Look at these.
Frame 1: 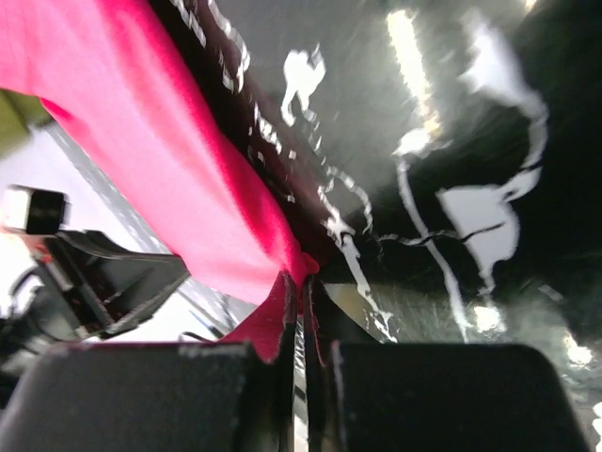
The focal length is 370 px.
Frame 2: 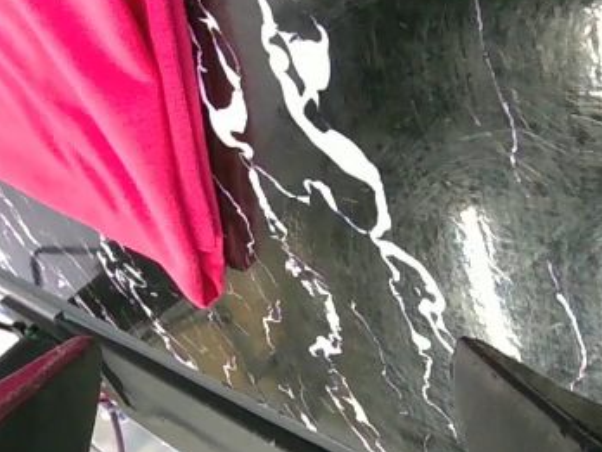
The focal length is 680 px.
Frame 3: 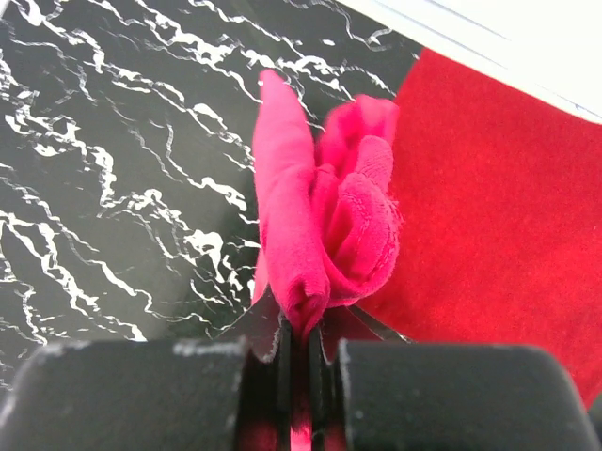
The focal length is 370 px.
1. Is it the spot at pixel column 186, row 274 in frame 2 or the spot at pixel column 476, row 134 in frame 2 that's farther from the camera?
The spot at pixel column 186, row 274 in frame 2 lies farther out.
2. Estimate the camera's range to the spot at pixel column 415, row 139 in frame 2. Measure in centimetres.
Estimated at 16 cm.
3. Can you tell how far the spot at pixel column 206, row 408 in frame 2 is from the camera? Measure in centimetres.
It's 44 cm away.
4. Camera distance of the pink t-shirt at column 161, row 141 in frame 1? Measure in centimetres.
Roughly 14 cm.
